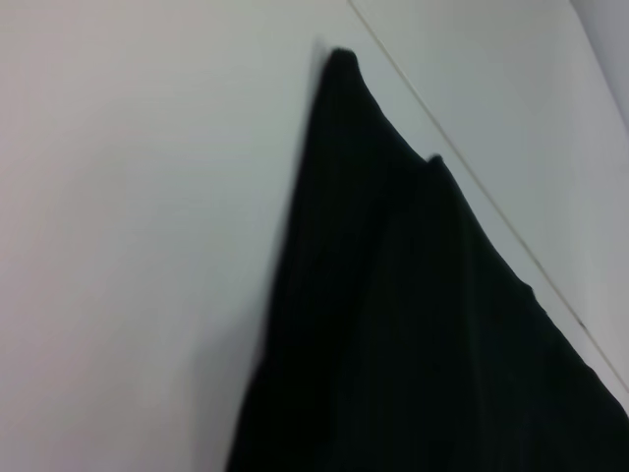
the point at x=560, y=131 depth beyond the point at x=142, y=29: 0.443 meters.
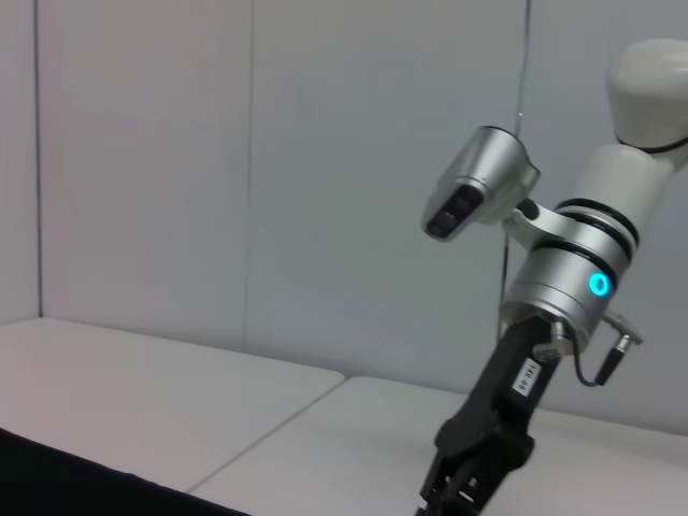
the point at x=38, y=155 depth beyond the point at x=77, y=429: 0.394 meters.
